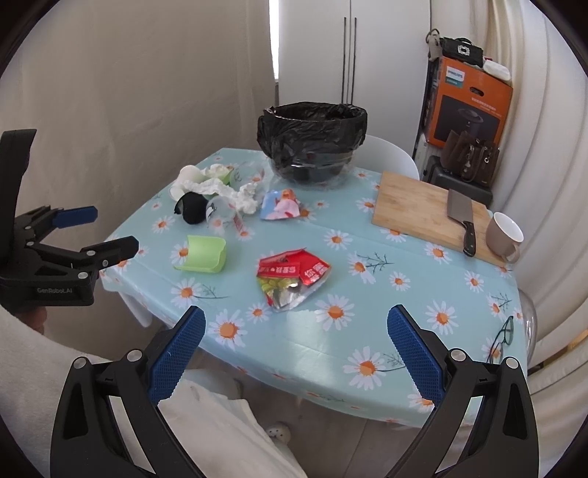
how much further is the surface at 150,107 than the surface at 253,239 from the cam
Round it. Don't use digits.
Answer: seventeen centimetres
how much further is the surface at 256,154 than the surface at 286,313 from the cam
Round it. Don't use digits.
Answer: forty centimetres
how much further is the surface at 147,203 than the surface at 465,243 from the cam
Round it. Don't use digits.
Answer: seventeen centimetres
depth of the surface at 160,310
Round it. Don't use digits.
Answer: thirty-three centimetres
